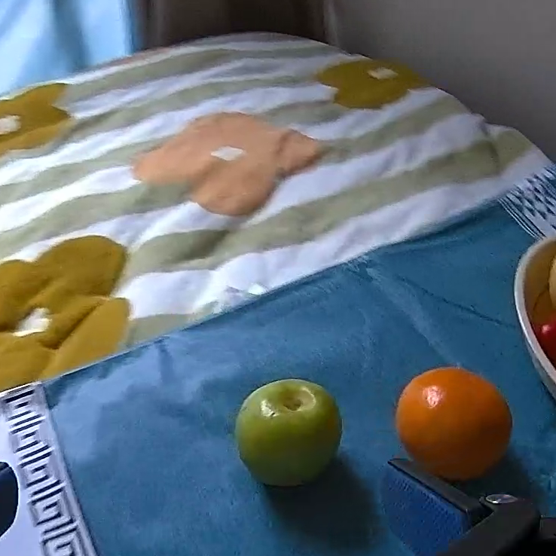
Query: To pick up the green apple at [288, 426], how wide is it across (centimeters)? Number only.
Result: 5.1
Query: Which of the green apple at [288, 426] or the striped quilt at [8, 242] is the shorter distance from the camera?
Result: green apple
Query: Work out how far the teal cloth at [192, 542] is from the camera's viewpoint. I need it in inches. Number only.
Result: 10.4
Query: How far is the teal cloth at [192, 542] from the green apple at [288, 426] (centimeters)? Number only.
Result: 7.5
